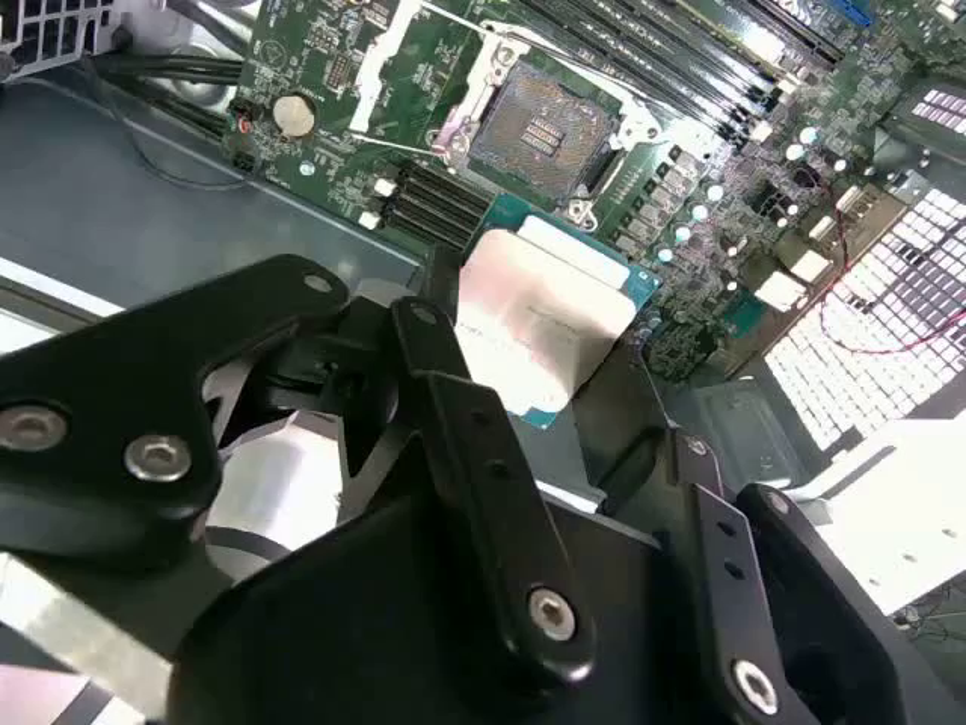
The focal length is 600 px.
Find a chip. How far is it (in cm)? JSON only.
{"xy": [541, 135], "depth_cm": 29.8}
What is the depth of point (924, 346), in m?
0.248
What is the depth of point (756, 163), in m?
0.305
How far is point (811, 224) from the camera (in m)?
0.311
